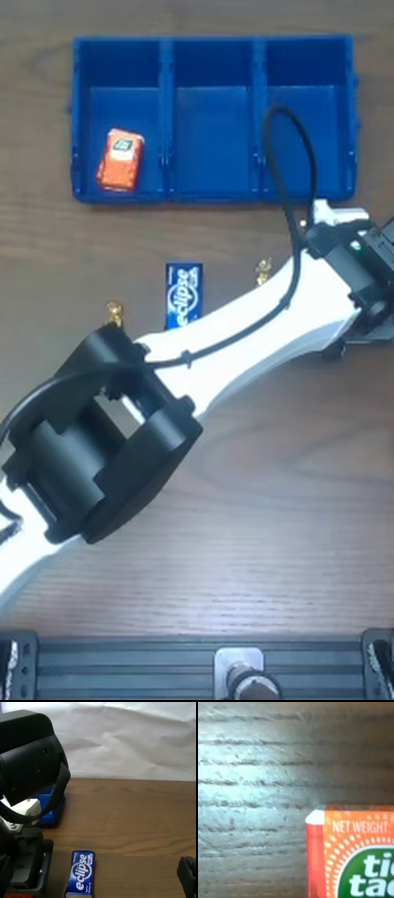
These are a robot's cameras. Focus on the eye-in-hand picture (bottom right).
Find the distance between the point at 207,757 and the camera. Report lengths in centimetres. Depth: 9.6 cm.
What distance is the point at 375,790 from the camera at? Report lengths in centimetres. It's roughly 9.2 cm from the lens.
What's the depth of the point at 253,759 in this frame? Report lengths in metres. About 0.095 m.
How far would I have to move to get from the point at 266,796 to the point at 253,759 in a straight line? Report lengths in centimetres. Looks like 1.0 cm.
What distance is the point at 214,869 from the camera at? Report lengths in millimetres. The point at 214,869 sits about 99 mm away.
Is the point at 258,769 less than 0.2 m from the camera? yes
